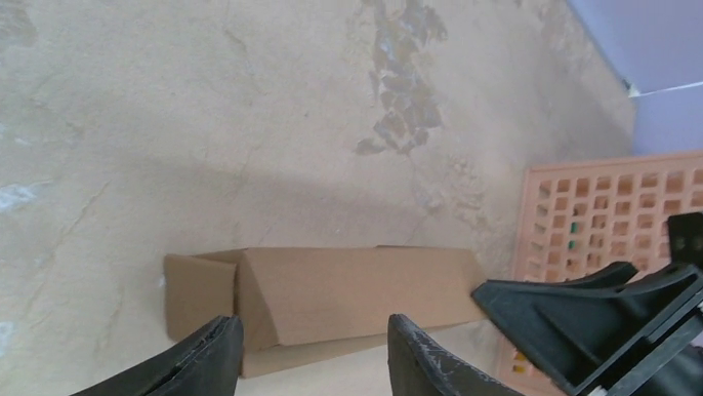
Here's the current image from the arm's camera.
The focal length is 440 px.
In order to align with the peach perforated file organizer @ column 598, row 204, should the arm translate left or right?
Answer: right
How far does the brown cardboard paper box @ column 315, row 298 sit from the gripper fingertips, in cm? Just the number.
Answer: 5.1
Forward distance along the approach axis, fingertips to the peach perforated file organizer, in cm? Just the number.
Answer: 26.3
